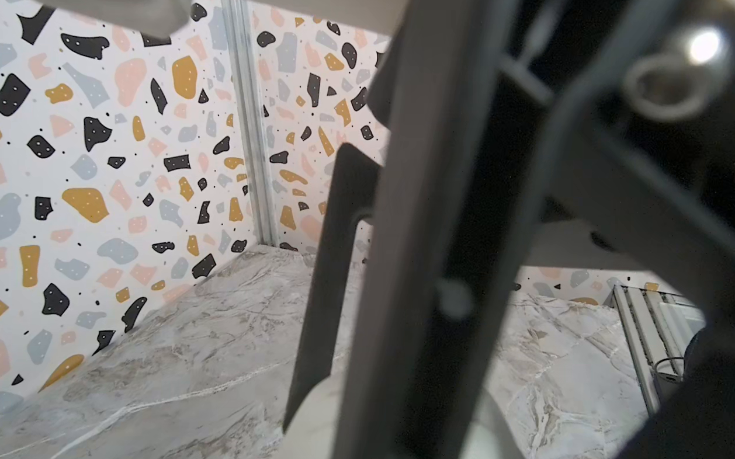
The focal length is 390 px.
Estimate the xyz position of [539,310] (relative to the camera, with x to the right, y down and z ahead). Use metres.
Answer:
(0.284, 0.126, 0.626)

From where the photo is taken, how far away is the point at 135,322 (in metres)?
0.67

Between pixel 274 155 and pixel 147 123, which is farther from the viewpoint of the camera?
pixel 274 155

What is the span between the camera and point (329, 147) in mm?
813

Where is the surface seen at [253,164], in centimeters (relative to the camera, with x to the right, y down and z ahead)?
(-24.0, -12.9, 86.0)

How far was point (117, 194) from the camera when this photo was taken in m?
0.61

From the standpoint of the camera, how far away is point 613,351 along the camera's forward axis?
53.8 cm

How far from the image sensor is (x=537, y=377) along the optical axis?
50.0 cm

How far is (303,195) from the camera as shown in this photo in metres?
0.88

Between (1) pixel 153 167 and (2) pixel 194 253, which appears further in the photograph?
(2) pixel 194 253

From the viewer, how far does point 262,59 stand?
792 mm

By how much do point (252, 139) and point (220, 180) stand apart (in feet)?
0.35

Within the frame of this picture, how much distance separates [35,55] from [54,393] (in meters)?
0.38

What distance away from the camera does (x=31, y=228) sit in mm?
520

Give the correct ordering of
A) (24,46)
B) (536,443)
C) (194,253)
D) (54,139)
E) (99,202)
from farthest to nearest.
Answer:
(194,253) > (99,202) > (54,139) > (24,46) > (536,443)

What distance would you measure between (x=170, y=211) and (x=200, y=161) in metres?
0.10

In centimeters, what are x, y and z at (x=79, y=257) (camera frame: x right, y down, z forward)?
(-39.4, 3.5, 57.4)

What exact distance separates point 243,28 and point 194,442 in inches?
25.91

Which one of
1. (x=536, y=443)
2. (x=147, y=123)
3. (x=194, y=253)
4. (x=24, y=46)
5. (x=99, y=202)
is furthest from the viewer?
(x=194, y=253)

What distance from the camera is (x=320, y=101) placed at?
785 millimetres

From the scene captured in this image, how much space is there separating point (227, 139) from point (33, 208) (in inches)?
13.43

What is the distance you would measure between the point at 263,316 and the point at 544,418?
42.8 centimetres

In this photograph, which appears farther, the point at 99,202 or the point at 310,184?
the point at 310,184
